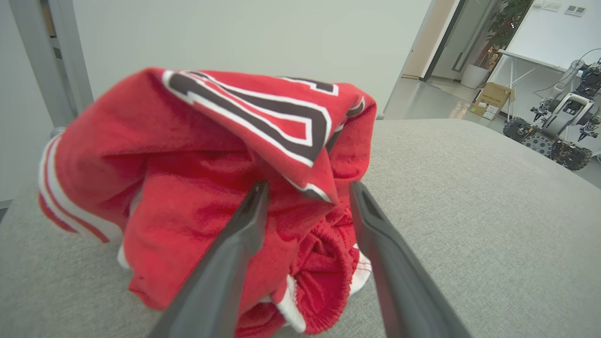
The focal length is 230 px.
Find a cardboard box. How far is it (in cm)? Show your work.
Location: (491, 100)
Edges: (479, 93), (502, 107)
Size in the image = √((502 − 479)² + (107 − 93)²) = 27 px
True size ≈ 27.4 cm
Distance from the camera = focal length × true size ÷ size in the image = 230 × 27.4 ÷ 27 = 233.4 cm
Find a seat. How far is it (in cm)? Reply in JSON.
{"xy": [469, 211], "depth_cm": 29.8}
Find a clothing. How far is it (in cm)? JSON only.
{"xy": [188, 188], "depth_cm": 9.9}
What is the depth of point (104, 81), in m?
0.446
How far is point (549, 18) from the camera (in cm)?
215.6
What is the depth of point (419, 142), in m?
0.463
